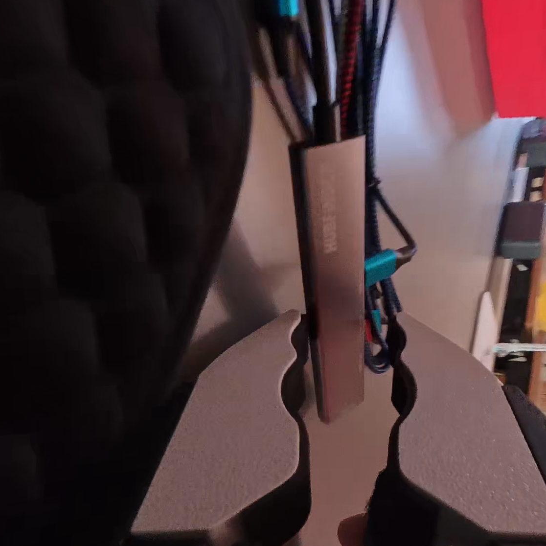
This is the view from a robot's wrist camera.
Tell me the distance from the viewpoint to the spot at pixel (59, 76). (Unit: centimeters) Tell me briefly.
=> The spot at pixel (59, 76) lies at roughly 7cm from the camera.
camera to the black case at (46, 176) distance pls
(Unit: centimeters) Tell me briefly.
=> The camera is separated from the black case at (46, 176) by 7cm.
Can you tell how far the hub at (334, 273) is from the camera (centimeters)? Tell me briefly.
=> From the viewpoint of this photo, the hub at (334, 273) is 11cm away.
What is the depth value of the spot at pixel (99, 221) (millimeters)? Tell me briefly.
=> From the viewpoint of this photo, the spot at pixel (99, 221) is 77mm away.
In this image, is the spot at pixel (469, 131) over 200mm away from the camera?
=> yes
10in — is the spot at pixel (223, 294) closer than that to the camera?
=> yes
